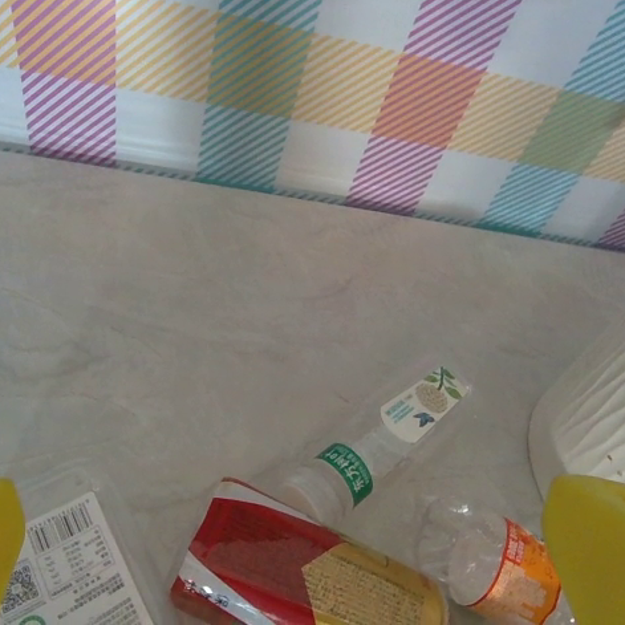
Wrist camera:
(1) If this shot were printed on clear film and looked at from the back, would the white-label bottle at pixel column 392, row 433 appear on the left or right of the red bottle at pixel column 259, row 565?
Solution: left
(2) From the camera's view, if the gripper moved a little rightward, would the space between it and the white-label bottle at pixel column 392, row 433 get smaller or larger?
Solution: smaller
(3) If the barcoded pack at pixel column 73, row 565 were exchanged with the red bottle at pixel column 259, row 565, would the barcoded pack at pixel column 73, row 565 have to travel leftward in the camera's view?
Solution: no
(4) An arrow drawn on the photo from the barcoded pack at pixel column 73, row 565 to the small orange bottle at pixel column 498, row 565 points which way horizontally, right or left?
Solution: right
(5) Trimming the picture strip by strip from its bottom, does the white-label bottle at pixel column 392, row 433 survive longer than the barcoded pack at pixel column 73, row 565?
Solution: yes
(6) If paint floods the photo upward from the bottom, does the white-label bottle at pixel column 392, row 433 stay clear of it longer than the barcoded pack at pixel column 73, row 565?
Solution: yes
